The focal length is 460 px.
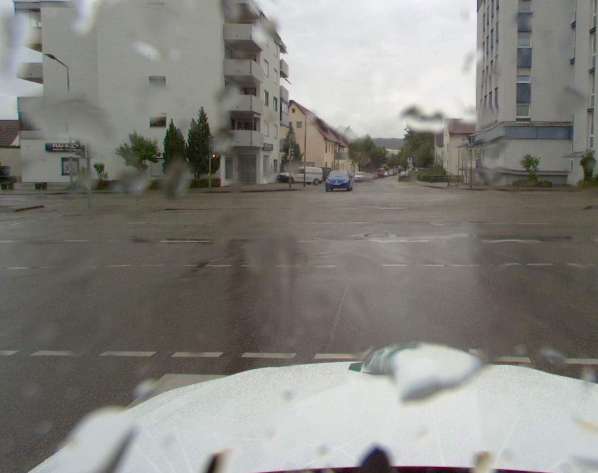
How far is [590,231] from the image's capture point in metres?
12.4

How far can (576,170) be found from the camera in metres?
31.6

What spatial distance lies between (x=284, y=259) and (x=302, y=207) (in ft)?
37.6

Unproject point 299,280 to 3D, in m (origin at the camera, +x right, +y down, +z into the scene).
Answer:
(0.07, 0.71, 7.90)

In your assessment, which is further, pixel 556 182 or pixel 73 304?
pixel 556 182

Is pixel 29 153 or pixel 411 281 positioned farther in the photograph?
pixel 29 153

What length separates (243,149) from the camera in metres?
40.9

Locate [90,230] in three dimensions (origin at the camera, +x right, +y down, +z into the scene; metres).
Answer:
(-6.49, -0.27, 16.27)

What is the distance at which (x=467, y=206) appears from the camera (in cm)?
1965

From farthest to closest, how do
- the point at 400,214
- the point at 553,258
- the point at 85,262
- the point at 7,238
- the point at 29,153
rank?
the point at 29,153, the point at 400,214, the point at 7,238, the point at 85,262, the point at 553,258

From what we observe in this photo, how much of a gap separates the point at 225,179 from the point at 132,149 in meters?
7.00

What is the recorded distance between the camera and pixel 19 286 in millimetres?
8598

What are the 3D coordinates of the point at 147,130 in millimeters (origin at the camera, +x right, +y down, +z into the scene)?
(-11227, -8108, 37286)

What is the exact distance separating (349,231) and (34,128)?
37.1 m

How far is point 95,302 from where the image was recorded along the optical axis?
714 centimetres

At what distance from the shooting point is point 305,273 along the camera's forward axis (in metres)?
8.47

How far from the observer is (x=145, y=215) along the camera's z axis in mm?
20313

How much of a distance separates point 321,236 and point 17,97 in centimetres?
3817

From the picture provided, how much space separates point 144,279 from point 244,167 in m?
33.3

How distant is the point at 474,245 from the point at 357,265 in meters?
3.66

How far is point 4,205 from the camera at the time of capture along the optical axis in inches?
1030

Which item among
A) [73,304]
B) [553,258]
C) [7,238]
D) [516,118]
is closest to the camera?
[73,304]

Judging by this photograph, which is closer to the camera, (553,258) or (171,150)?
(553,258)
